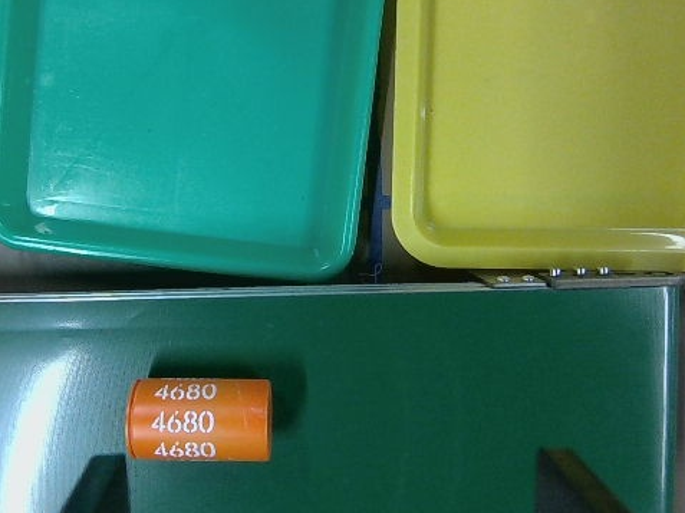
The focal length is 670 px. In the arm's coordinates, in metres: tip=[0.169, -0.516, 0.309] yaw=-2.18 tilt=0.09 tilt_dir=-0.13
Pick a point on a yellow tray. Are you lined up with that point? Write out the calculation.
Yellow tray: at (563, 132)
Going straight down, the gripper lands at: (315, 309)
Offset right in the picture ~ 0.170 m
Offset up in the picture ~ 0.108 m
Picture right, in the arm's axes = (cos(yaw), sin(yaw)) = (cos(-2.18), sin(-2.18)) = (-0.572, -0.820)
Picture up, in the arm's axes = (-sin(yaw), cos(yaw)) = (0.820, -0.572)
Move = offset right * picture right + offset up * picture up = 0.170 * (-0.572, -0.820) + 0.108 * (0.820, -0.572) = (-0.009, -0.201) m
Goal = tip + move = (0.169, -0.516) + (-0.009, -0.201) = (0.160, -0.717) m
Distance to move = sqrt((-0.009)**2 + (-0.201)**2) = 0.201 m
Lined up (within 0.02 m)? 0.201 >= 0.02, so no
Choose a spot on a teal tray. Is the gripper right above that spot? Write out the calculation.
Teal tray: at (185, 30)
Going straight down, the gripper lands at: (315, 309)
Offset right in the picture ~ -0.085 m
Offset up in the picture ~ 0.183 m
Picture right, in the arm's axes = (cos(yaw), sin(yaw)) = (cos(-2.18), sin(-2.18)) = (-0.572, -0.820)
Picture up, in the arm's axes = (-sin(yaw), cos(yaw)) = (0.820, -0.572)
Move = offset right * picture right + offset up * picture up = -0.085 * (-0.572, -0.820) + 0.183 * (0.820, -0.572) = (0.199, -0.035) m
Goal = tip + move = (0.169, -0.516) + (0.199, -0.035) = (0.368, -0.551) m
Distance to move = sqrt(0.199**2 + (-0.035)**2) = 0.202 m
Lined up (within 0.02 m)? 0.202 >= 0.02, so no
